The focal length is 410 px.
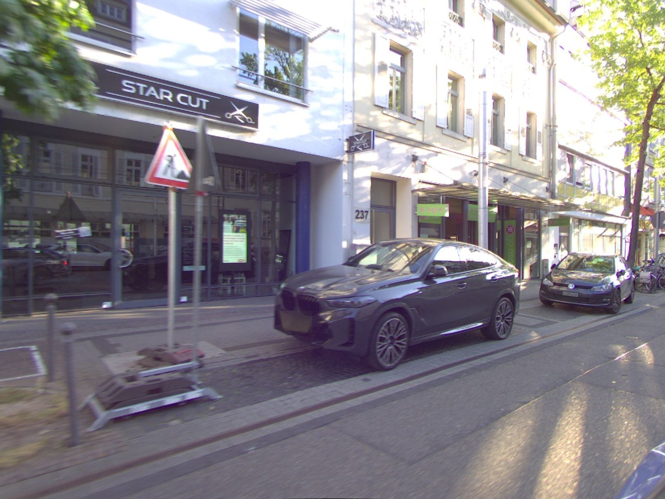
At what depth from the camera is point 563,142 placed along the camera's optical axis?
2008 centimetres

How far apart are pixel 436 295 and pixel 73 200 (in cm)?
1343

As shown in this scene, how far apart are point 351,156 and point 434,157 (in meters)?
3.65

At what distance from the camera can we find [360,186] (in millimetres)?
11373

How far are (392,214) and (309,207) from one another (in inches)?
124

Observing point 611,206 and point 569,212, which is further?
point 611,206

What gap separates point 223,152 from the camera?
10330 millimetres

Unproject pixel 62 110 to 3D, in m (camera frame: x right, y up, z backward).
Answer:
(-2.35, 1.16, -3.59)

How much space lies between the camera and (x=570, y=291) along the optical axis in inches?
407

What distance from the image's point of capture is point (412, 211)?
42.2 feet

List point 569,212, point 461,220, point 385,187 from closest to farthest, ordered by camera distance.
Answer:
1. point 385,187
2. point 461,220
3. point 569,212

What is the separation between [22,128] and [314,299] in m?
6.66

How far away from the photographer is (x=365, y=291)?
5.24 metres

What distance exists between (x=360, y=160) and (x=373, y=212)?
3.07 metres

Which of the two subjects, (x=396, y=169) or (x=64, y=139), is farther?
(x=396, y=169)

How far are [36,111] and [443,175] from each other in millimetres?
12286

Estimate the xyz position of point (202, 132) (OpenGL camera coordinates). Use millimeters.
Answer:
(-1360, 1172, -4301)

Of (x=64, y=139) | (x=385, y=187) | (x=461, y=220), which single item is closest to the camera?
(x=64, y=139)

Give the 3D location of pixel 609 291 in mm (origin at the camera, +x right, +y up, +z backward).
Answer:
(6798, -986, -10115)

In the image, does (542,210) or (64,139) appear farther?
(542,210)

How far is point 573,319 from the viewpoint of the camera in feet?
30.1

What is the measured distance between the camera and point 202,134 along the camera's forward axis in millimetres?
4303

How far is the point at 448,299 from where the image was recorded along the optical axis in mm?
6103
